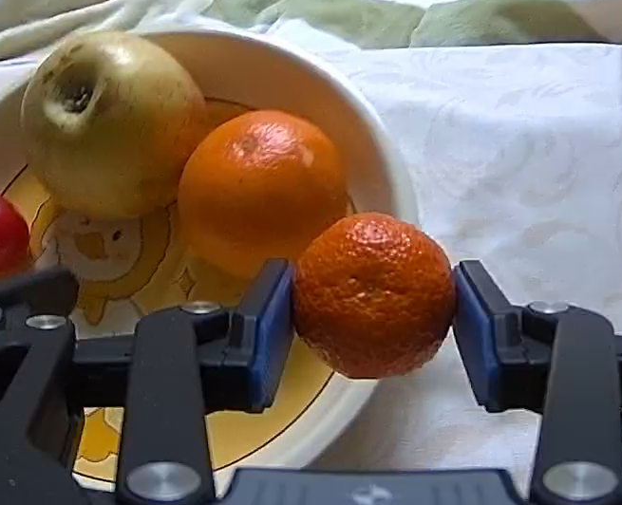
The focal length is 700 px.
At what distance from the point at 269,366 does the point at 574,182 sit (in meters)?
0.187

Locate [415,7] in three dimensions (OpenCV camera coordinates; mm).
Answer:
(84, -197, 544)

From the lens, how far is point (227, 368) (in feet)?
0.321

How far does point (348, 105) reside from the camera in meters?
0.246

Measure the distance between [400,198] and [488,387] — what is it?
0.436ft

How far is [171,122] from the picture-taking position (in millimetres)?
237

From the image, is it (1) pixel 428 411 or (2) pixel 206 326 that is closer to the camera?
(2) pixel 206 326

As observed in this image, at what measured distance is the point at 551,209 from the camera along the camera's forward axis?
252 mm

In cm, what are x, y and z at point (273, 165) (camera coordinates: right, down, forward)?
(-1.2, -2.7, 22.1)

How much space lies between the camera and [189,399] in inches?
3.15

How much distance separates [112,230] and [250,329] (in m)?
0.176

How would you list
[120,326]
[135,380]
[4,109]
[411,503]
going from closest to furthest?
[411,503] → [135,380] → [120,326] → [4,109]

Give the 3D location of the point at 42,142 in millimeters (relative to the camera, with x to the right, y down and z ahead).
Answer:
(-94, -35, 234)

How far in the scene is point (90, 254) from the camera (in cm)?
26.5

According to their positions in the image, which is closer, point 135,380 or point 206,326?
point 135,380

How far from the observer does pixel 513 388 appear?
9.7 cm

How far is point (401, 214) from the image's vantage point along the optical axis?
0.224 m

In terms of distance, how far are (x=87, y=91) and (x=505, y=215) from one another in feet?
0.510

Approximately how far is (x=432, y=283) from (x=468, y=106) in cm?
17.4

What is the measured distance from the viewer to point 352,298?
0.403ft

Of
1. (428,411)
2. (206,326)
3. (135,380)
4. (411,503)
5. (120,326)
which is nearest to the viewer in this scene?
(411,503)

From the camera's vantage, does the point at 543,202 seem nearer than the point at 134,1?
Yes

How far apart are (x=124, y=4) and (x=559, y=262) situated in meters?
0.493
